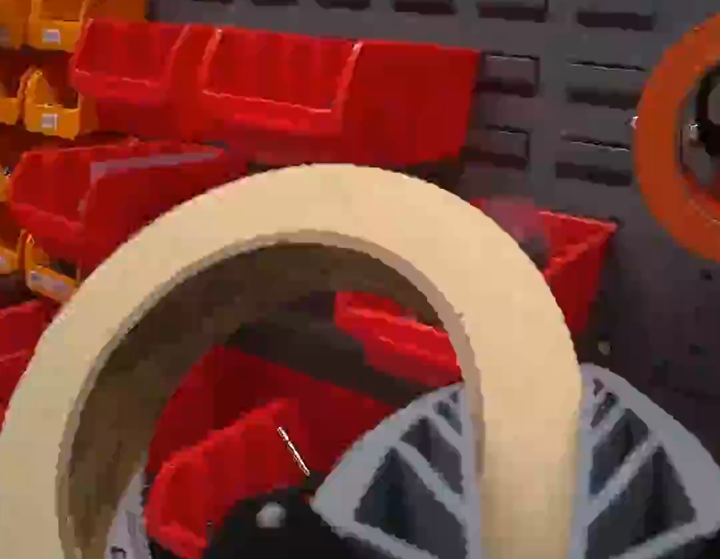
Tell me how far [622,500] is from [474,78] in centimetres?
39.0

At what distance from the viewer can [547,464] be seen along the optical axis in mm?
100

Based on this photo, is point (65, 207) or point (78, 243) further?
point (65, 207)

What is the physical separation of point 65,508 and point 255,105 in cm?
26.5

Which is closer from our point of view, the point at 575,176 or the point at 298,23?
the point at 575,176

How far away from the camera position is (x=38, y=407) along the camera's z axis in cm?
12.9

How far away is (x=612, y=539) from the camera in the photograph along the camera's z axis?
0.081 m

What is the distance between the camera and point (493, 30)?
428 millimetres

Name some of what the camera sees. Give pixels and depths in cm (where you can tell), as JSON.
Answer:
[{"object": "orange ring", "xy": [661, 146]}, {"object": "cream roll", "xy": [140, 320], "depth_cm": 13.4}]

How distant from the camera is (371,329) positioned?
0.332 metres

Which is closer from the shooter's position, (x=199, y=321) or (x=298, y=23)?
(x=199, y=321)

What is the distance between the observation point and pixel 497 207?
1.329ft

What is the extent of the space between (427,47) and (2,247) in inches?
21.54

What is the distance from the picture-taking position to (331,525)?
0.084 m

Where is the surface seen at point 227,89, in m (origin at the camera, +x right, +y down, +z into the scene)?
(-0.078, -0.106, 0.378)

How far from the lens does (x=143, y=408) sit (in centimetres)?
14.6

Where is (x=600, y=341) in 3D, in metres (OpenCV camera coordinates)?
(0.158, 0.045, 0.427)

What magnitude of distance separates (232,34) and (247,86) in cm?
3.0
